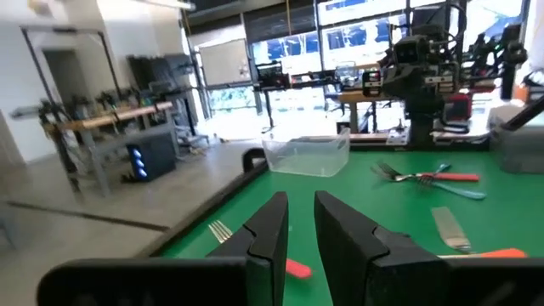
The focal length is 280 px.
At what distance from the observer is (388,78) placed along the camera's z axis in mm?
530

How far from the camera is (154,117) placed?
3.591 meters

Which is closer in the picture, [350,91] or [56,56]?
[350,91]

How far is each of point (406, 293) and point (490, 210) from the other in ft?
1.582

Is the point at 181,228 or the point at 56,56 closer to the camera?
the point at 181,228

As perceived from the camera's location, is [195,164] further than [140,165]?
Yes

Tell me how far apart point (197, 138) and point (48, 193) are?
6.622ft

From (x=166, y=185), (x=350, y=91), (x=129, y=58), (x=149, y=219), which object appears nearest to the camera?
(x=350, y=91)

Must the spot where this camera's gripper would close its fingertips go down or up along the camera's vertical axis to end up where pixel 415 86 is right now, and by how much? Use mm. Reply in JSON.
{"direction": "up", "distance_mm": 151}

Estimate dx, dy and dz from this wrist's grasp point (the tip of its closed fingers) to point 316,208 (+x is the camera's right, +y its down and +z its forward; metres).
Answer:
(0.005, 0.000, -0.011)

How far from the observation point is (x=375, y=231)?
0.071 m

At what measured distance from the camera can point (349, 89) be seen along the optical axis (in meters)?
2.245

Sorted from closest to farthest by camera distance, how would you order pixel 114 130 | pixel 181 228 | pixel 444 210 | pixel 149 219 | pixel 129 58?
1. pixel 444 210
2. pixel 181 228
3. pixel 149 219
4. pixel 114 130
5. pixel 129 58

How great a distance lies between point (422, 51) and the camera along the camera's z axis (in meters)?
0.540

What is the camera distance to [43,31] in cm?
352.2

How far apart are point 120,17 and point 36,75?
1377mm

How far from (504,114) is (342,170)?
14.48 inches

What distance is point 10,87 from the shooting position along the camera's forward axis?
3543 mm

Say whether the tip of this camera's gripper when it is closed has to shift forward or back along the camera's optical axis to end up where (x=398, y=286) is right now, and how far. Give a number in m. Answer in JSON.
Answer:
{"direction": "back", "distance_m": 0.062}

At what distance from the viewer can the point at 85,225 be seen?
2404 millimetres

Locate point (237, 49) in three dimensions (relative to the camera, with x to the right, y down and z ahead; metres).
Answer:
(-0.610, -1.743, 4.512)

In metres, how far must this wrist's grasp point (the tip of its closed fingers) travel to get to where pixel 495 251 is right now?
0.357

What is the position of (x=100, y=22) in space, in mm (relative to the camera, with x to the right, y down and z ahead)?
(-2543, -1949, 3980)

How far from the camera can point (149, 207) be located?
2.580 m

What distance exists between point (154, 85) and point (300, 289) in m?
4.119

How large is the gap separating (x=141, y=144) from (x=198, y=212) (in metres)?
2.960

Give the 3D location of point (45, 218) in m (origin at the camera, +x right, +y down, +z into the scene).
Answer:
(-2.244, 0.617, 2.664)
